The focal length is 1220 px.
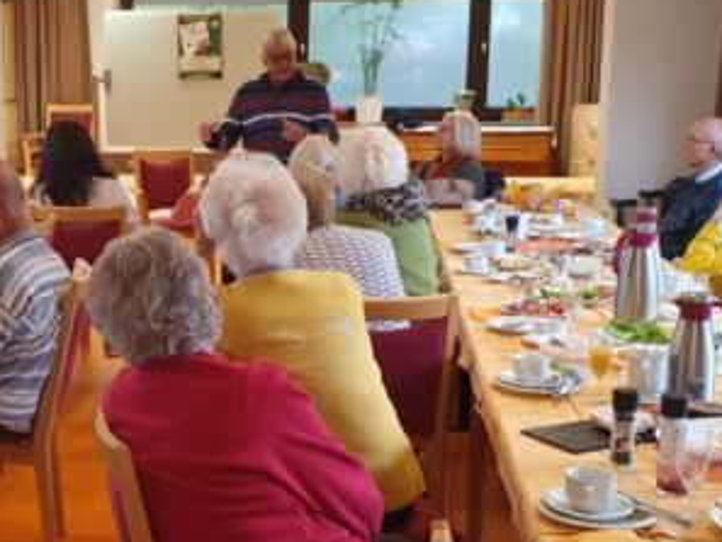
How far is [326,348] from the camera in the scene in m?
2.55

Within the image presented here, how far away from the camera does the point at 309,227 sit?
3.38 meters

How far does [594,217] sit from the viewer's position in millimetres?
5657

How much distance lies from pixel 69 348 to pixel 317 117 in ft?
9.62

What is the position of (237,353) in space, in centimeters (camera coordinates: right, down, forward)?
(-26, 17, 255)

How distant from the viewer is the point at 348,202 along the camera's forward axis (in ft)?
13.2

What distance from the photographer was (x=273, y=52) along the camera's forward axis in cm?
597

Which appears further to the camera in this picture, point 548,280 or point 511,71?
point 511,71

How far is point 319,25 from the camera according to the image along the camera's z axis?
10005mm

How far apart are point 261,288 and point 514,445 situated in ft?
2.04

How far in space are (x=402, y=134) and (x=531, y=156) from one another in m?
0.97

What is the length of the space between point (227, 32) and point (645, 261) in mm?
6579

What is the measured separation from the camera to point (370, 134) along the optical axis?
4.04m

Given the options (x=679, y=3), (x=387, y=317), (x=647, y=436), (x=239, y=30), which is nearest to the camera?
(x=647, y=436)

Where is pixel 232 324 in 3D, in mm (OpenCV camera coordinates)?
(-269, 112, 2543)

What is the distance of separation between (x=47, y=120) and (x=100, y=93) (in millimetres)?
528

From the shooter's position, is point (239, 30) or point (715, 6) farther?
point (239, 30)

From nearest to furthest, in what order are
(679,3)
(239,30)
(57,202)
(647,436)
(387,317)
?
1. (647,436)
2. (387,317)
3. (57,202)
4. (679,3)
5. (239,30)

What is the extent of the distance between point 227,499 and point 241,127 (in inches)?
171

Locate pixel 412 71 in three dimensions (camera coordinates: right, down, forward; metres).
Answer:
(0.40, -1.61, 10.06)

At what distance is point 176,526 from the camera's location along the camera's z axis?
1887mm

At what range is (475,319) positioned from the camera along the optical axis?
3474mm

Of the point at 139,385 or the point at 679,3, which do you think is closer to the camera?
the point at 139,385
